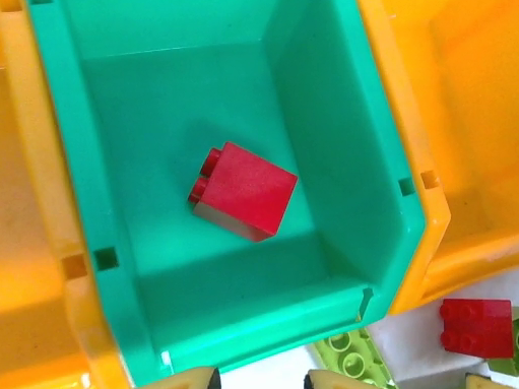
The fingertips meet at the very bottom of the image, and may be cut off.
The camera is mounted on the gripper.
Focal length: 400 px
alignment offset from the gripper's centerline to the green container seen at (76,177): left: 5.8 centimetres and up: 3.6 centimetres
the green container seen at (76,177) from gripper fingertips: 8.5 centimetres
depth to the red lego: 18.3 centimetres
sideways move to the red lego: left: 0.9 centimetres
